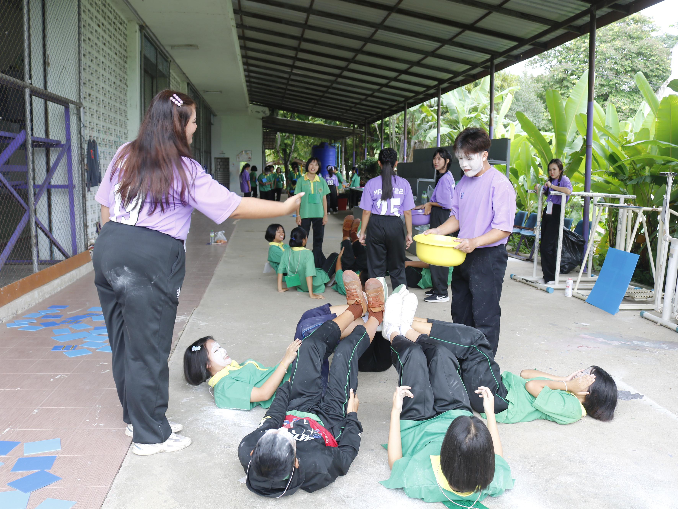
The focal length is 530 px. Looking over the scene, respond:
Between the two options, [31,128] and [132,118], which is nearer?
[31,128]

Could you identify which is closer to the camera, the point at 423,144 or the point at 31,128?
the point at 31,128

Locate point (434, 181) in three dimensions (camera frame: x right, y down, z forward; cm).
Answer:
(207, -158, 1138)

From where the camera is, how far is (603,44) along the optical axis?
28086 millimetres

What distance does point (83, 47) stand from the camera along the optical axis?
282 inches

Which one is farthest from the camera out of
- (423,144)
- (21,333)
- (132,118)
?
(423,144)

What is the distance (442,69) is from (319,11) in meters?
3.33

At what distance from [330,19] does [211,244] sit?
492 cm

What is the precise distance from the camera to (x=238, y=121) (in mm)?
23529

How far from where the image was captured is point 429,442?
8.37 feet

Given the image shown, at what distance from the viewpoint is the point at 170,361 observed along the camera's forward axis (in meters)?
4.06

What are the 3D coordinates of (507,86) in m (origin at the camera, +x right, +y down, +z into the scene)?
(10.63, -10.58, 33.11)

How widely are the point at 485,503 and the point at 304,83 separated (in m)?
16.4

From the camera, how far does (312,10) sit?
383 inches

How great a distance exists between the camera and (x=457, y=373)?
298 cm

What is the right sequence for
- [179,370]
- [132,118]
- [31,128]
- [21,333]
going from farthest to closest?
1. [132,118]
2. [31,128]
3. [21,333]
4. [179,370]

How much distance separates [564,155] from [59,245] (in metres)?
8.20

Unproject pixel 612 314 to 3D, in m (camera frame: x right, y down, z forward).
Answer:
(2.99, 0.65, 5.74)

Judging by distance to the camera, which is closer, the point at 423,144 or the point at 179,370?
the point at 179,370

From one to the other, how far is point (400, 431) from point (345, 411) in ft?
1.06

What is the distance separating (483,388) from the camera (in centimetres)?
280

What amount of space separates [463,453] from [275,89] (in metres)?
19.0

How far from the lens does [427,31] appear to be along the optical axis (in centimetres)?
952
